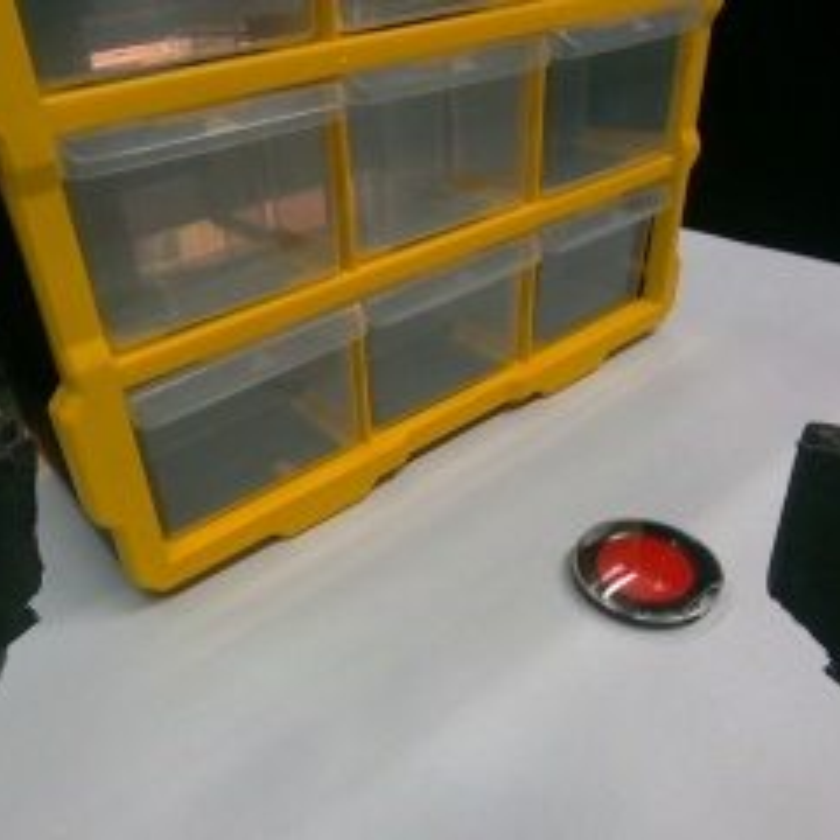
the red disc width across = 1.6 inches
